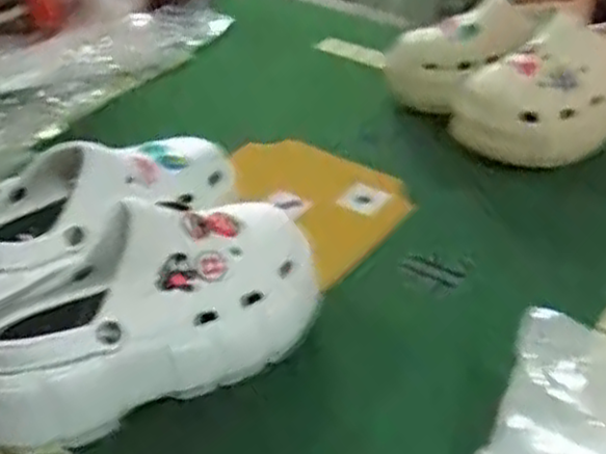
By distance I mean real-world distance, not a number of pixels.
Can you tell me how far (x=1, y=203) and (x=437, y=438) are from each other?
16.18 inches

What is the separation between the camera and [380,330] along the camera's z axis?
65.2cm

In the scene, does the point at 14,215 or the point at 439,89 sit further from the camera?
the point at 439,89

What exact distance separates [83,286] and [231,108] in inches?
25.91

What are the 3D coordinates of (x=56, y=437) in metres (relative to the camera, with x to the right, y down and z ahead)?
(-0.163, 0.140, 0.525)

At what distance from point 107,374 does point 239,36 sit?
2.239ft

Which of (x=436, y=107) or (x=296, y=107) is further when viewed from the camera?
(x=296, y=107)

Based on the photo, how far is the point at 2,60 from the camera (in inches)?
38.06

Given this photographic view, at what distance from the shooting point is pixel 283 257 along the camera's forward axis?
583mm

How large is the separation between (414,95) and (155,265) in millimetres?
415

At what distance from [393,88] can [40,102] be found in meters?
0.405

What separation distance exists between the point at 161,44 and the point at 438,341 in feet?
1.907

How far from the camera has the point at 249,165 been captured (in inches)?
30.20

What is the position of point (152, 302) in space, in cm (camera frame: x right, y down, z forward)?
(-10.2, 5.1, 53.3)

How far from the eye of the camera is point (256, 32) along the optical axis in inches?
43.71

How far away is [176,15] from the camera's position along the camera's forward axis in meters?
1.079

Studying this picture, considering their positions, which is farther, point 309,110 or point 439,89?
point 309,110

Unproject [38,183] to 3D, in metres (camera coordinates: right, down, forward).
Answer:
(-0.216, -0.036, 0.647)

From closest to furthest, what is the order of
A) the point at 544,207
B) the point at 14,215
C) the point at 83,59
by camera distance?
the point at 14,215 → the point at 544,207 → the point at 83,59

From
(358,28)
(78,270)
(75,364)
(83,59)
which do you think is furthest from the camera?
(358,28)

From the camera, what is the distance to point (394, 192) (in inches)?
30.08

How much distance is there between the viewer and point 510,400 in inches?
18.66

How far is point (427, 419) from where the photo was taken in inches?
25.99
